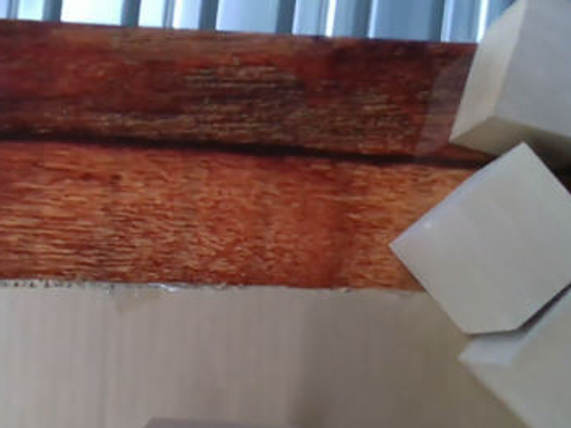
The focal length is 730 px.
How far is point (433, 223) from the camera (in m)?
0.33
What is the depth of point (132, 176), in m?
0.38
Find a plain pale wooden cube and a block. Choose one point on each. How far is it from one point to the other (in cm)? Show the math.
Plain pale wooden cube: at (553, 75), depth ≈ 32.2 cm
Block: at (503, 244), depth ≈ 32.2 cm
Gap across the image ≈ 7.7 cm
Depth gap = 32.2 − 32.2 = 0.0 cm
Total distance = √(gap across the image² + depth gap²) = √(7.7² + 0.0²) = 7.7 cm
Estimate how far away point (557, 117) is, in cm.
32.1
